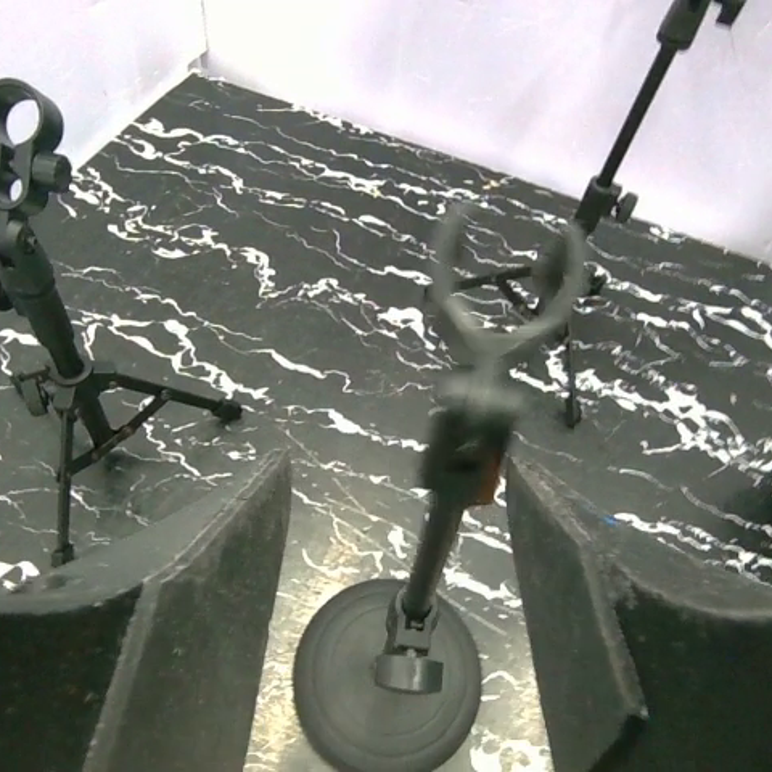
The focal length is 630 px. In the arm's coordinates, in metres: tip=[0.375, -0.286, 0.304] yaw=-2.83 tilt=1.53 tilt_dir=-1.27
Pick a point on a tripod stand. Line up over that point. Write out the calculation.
Tripod stand: pixel (24, 172)
Spot straight below the gripper: (332, 709)
Gap right in the picture: about -0.160 m
Gap up in the picture: about 0.168 m
Picture right, in the arm's axes = (cos(yaw), sin(yaw)) = (cos(-2.83), sin(-2.83)) = (-0.952, -0.307)
Picture up, in the arm's axes = (-sin(yaw), cos(yaw)) = (0.307, -0.952)
Move = gap right * picture right + gap up * picture up = -0.160 * (-0.952, -0.307) + 0.168 * (0.307, -0.952) = (0.204, -0.111) m
New position = tip + move = (0.375, -0.286) + (0.204, -0.111) = (0.579, -0.397) m
Distance to move = sqrt(0.204^2 + (-0.111)^2) = 0.232 m
Already lined up (within 0.02 m)? 0.232 >= 0.02, so no
